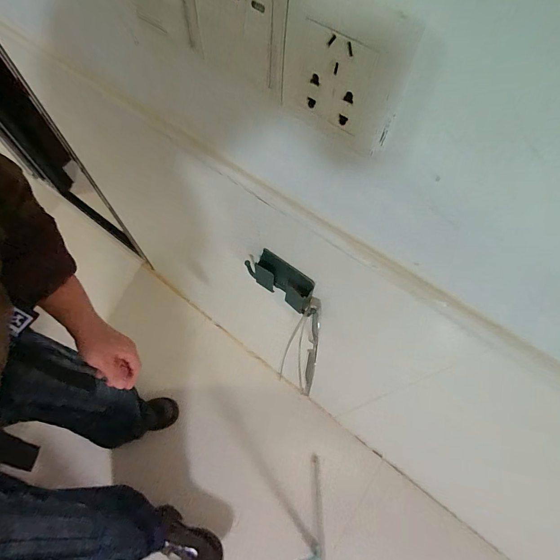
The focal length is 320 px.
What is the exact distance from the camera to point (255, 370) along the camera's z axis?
1138 mm

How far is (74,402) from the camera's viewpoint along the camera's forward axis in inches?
25.55

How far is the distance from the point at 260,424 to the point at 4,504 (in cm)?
70.4

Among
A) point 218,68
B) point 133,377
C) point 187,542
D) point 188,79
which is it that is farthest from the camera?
point 187,542

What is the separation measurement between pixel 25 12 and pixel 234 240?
0.423 meters

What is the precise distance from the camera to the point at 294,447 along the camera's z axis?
3.430ft

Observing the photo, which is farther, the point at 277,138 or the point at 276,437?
the point at 276,437

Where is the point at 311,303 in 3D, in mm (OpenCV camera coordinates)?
(47, 35, 479)

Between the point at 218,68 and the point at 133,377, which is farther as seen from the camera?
the point at 133,377

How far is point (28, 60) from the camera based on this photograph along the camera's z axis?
0.561m

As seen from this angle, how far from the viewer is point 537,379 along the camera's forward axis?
0.999 ft

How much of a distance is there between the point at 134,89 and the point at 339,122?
0.981 feet

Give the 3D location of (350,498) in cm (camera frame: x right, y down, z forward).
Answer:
(21.7, 66.9, 98.0)

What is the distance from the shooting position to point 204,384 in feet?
3.644

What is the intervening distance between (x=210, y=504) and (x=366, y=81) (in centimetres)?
112.9

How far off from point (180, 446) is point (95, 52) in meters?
1.035

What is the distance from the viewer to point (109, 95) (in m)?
0.447

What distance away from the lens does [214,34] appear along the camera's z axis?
0.253 meters

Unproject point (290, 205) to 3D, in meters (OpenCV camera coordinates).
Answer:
(0.012, -0.085, 0.367)

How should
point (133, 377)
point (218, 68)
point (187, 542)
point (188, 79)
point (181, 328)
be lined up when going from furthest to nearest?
point (181, 328), point (187, 542), point (133, 377), point (188, 79), point (218, 68)

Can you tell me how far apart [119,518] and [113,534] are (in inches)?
2.12

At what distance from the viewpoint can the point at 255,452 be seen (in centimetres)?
104.1

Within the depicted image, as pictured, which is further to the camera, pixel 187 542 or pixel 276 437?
pixel 276 437
